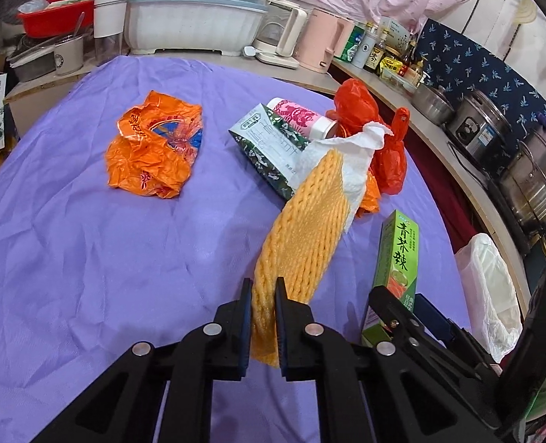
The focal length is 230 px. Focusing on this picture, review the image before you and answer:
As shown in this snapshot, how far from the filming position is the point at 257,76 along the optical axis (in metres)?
0.404

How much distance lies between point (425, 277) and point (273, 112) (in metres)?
0.266

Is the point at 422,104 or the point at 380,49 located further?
the point at 380,49

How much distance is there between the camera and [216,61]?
0.502 metres

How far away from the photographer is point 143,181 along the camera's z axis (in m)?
0.174

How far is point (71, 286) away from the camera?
11.5cm

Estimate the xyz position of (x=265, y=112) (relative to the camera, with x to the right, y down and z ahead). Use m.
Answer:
(-0.007, -0.110, 0.219)

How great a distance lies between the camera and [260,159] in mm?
213

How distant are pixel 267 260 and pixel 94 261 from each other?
0.422 ft

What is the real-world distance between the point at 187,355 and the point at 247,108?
1.089 feet

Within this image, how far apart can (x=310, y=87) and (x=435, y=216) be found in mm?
487

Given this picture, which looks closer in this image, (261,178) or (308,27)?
(261,178)

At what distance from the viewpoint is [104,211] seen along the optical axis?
0.155m

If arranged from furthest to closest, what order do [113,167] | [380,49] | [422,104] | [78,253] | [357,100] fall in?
[380,49] → [422,104] → [357,100] → [113,167] → [78,253]

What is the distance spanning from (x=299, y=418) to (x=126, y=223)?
0.644 feet

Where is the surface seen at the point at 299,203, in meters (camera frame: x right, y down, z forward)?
(0.014, -0.010, 0.126)

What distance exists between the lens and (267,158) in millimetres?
211

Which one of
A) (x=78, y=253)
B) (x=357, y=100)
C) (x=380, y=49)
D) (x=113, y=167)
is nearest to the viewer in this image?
(x=78, y=253)

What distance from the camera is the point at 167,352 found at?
0.066 meters

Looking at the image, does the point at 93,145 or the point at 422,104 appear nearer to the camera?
the point at 93,145

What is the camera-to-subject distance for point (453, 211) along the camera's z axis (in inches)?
19.90

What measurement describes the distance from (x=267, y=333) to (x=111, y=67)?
51.1 cm

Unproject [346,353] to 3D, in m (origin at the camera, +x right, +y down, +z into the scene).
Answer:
(0.023, 0.041, 0.062)
